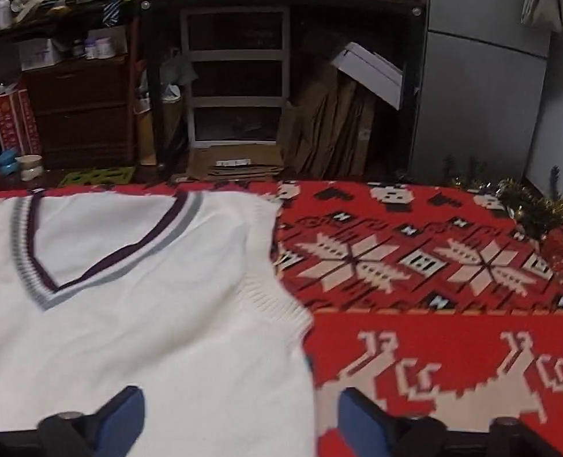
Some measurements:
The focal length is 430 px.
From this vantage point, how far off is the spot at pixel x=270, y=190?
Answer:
48 centimeters
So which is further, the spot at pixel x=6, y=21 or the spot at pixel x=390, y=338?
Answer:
the spot at pixel x=6, y=21
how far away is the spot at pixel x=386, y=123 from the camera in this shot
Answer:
171 centimeters
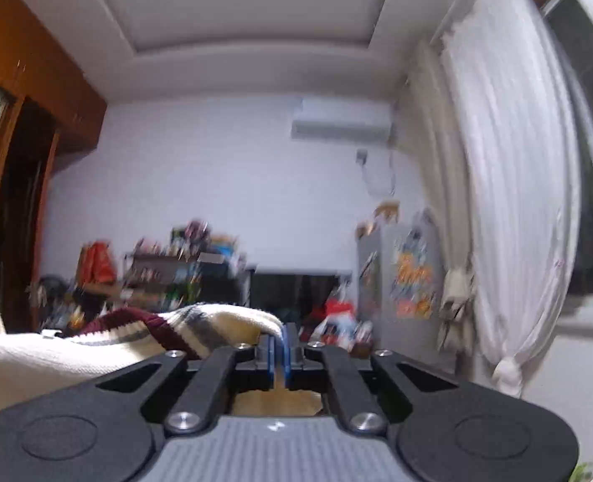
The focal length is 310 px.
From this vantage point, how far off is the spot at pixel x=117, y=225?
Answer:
221 centimeters
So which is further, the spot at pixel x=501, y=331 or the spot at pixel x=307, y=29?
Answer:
the spot at pixel x=307, y=29
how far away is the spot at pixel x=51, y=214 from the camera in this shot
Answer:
215 centimeters
